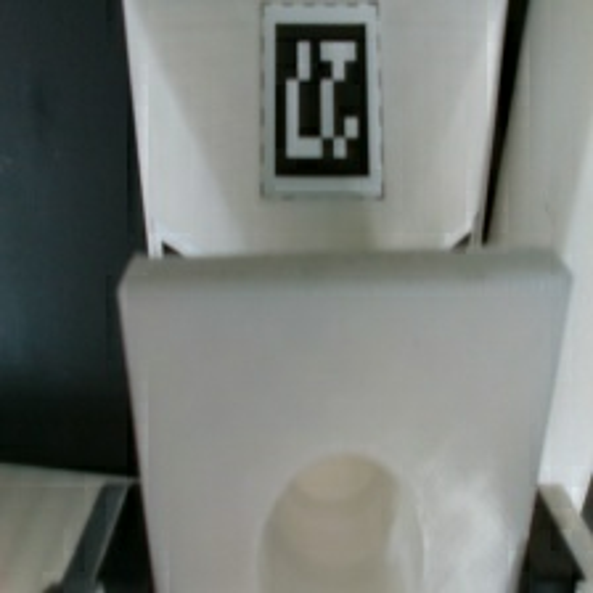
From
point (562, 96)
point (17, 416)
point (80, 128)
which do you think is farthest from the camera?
point (17, 416)

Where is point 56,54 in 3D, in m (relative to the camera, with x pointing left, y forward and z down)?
(0.060, 0.103, -0.033)

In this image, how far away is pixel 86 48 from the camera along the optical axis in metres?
0.10

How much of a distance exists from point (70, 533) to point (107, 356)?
30 mm

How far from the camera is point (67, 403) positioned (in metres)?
0.13

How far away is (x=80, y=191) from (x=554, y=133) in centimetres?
11.4

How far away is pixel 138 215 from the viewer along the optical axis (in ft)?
0.37

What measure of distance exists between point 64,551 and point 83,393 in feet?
0.08

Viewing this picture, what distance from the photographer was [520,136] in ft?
0.33

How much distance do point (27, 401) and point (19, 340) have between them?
0.039ft

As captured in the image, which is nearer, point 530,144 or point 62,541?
point 530,144

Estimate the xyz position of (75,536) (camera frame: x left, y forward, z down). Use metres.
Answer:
(0.065, 0.121, 0.040)

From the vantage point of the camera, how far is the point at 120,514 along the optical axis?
0.07 meters

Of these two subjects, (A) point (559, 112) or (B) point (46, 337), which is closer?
(A) point (559, 112)

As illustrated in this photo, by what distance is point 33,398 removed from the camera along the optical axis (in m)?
0.13

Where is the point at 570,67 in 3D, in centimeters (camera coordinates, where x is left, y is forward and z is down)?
(-5.4, 8.4, -2.5)

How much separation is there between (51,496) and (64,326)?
0.102ft

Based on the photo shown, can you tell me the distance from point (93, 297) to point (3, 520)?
1.79 inches

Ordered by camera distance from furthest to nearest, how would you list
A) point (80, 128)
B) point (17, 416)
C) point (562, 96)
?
1. point (17, 416)
2. point (80, 128)
3. point (562, 96)

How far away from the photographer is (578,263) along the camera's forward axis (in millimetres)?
85

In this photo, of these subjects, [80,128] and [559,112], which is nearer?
[559,112]

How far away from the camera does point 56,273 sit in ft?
0.39

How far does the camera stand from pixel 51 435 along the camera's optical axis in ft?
0.43
